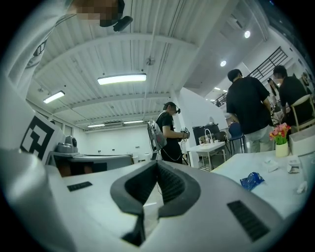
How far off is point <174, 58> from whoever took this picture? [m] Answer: ~1.45m
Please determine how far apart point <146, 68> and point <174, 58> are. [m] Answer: ~0.74m
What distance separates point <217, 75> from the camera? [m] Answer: ~4.58m
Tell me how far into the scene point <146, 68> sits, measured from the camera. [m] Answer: ~1.62m
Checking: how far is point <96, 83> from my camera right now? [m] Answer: ~1.61m
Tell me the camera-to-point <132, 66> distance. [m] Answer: ~1.50m
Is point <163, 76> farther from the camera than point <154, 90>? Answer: No
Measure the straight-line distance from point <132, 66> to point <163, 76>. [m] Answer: ~0.96m
